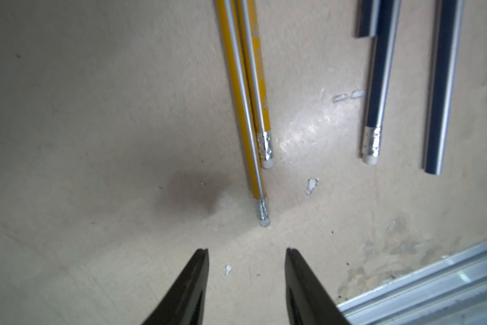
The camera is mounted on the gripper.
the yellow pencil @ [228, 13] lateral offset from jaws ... 0.009 m to the left
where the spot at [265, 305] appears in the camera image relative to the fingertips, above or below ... below
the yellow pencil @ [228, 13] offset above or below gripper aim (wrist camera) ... 0.101 m up
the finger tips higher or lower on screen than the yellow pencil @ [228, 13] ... lower
